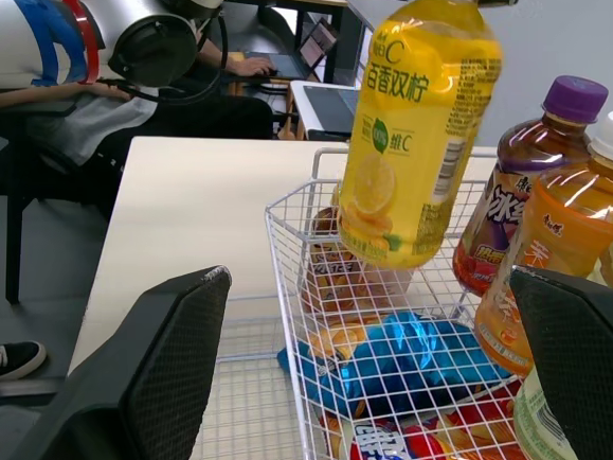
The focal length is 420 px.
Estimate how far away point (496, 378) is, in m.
0.321
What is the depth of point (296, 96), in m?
1.300
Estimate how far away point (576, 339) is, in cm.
7.6
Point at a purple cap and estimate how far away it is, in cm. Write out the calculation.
Position in the image: (575, 100)
Edges: (550, 88), (600, 108)
Apparent size = √((600 - 550)² + (108 - 88)²) = 54 px
Real size ≈ 2.9 cm
Distance from the camera = focal length × real size / apparent size = 420 × 2.9 / 54 = 22.6 cm
